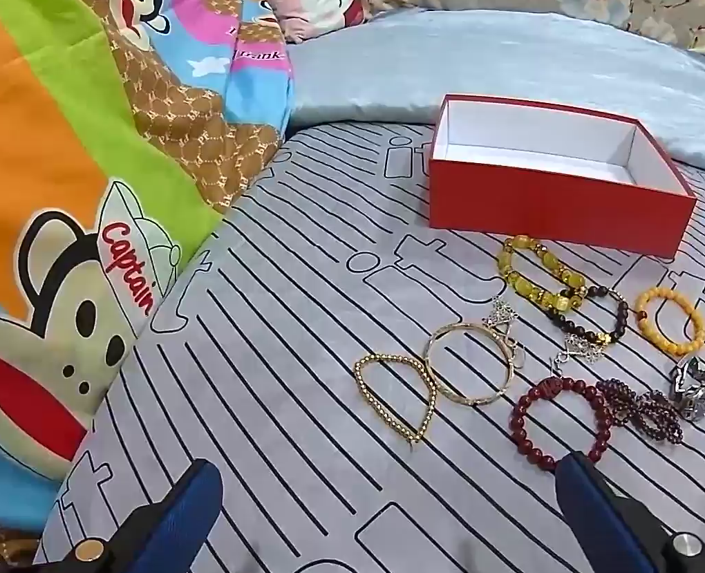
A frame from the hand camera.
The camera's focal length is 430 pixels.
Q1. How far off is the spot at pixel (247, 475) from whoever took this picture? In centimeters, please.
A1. Roughly 21.6 cm

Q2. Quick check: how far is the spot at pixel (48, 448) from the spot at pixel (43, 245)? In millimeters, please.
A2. Roughly 136 mm

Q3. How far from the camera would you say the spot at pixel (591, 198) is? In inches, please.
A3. Roughly 11.4 in

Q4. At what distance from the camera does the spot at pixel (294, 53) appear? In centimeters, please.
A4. Roughly 79.1 cm

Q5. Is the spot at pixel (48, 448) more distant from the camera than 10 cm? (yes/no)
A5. Yes

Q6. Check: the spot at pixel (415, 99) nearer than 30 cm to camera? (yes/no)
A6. No

